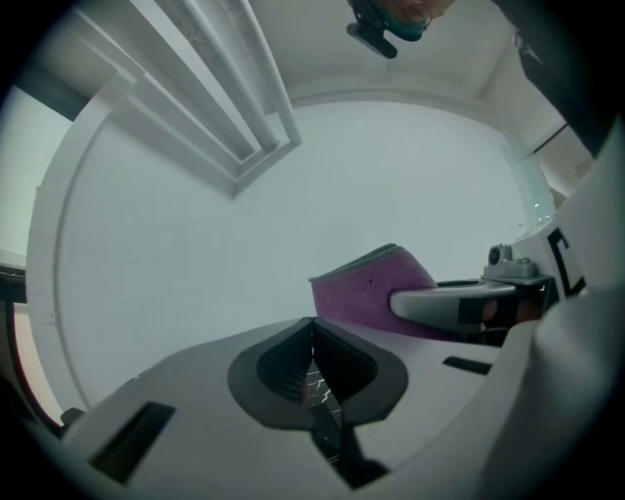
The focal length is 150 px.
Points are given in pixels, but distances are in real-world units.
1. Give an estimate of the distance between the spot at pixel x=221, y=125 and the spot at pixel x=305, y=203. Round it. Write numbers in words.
Thirty-one inches.
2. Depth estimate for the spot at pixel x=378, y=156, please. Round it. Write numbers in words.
Thirty-two inches.
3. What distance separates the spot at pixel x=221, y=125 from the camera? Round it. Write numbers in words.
Twenty-eight inches.
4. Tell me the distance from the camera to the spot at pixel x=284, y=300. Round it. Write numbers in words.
Thirty-three inches.
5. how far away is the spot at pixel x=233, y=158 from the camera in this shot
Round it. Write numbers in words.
Thirty-eight inches.
